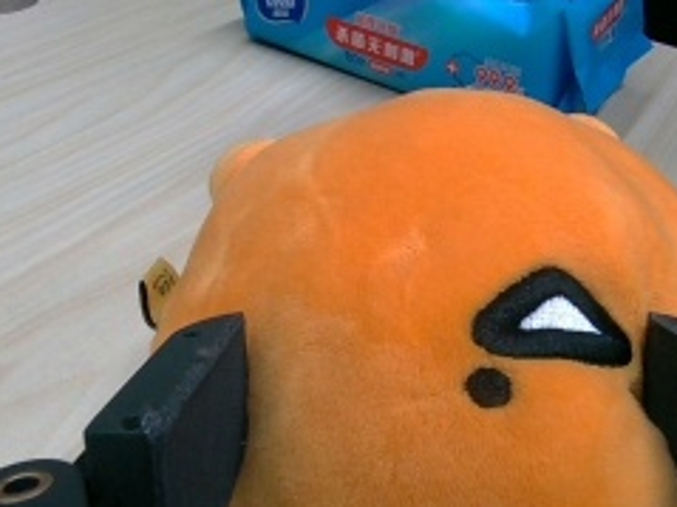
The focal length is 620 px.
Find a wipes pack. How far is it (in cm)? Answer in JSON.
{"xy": [539, 38], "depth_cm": 27.3}
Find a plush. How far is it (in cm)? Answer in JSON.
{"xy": [448, 245], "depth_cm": 8.9}
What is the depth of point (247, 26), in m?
0.350
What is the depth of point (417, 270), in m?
0.088
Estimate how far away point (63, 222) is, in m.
0.233
